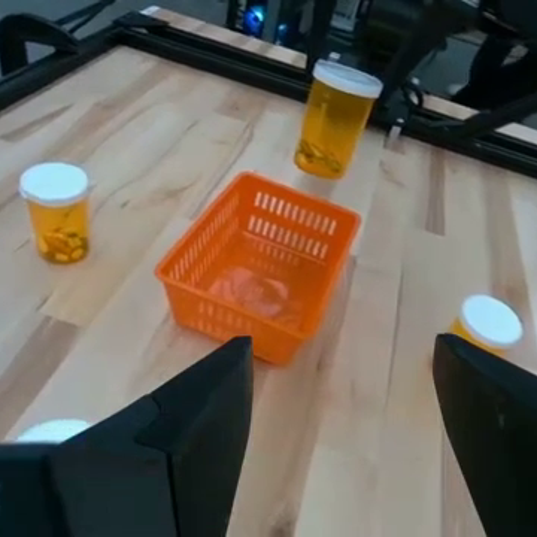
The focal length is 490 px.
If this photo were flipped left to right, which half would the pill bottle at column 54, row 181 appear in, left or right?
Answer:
right
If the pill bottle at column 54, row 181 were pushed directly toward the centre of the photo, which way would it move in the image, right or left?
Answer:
right
